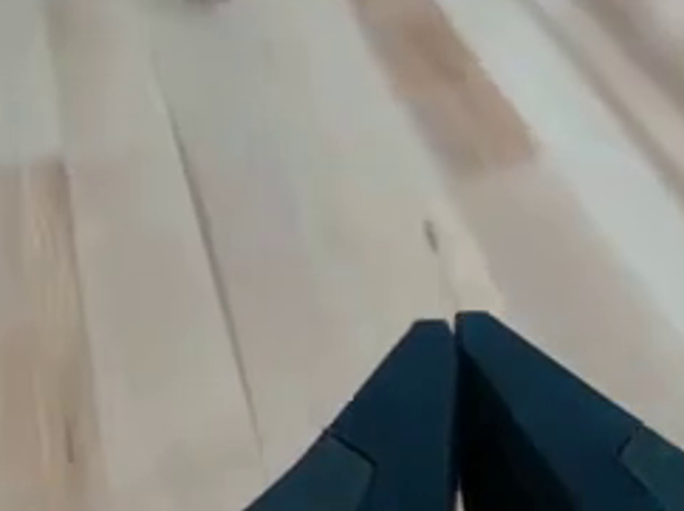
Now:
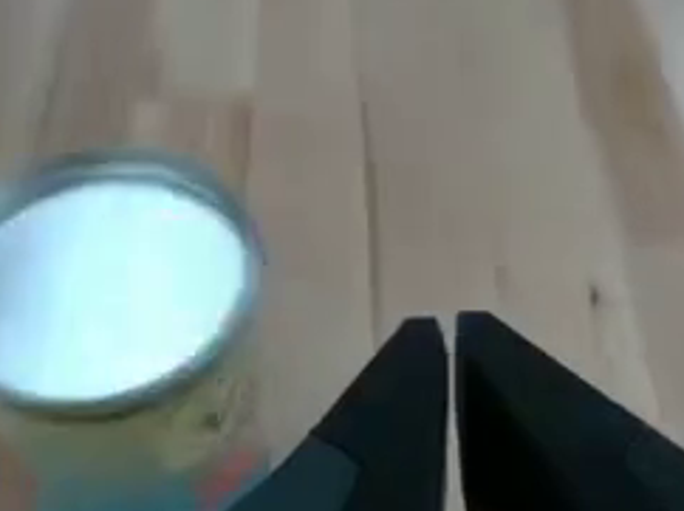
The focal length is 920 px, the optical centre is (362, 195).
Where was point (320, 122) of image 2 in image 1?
[135, 156]
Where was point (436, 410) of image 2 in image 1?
on the gripper
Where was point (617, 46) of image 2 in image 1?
[403, 14]
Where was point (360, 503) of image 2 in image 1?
on the gripper
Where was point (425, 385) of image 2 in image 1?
on the gripper
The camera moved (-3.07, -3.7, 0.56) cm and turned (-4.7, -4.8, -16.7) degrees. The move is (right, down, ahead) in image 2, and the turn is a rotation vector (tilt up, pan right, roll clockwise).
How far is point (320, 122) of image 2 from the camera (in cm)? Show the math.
Same point in image 1: (135, 156)
Lens distortion: small
With the camera's turn undone = (135, 156) rotated by (4.7, 4.8, 16.7) degrees = (244, 30)
Shift in y = 30 - 122 = -92 px
Pixels from centre = 30 - 195 = -165 px
Depth = (focal length * move down - pixels from centre * move ahead) / shift = (920 * (-3.7) - (-165) * 0.56) / (-92) = (-3404 - (-92.4)) / (-92) = -3311.6 / (-92) = 36.0 cm
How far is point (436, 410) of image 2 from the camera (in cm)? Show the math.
Same point in image 1: it moves with the camera, so can't triangulate
Depth by eye: about 7.9 cm
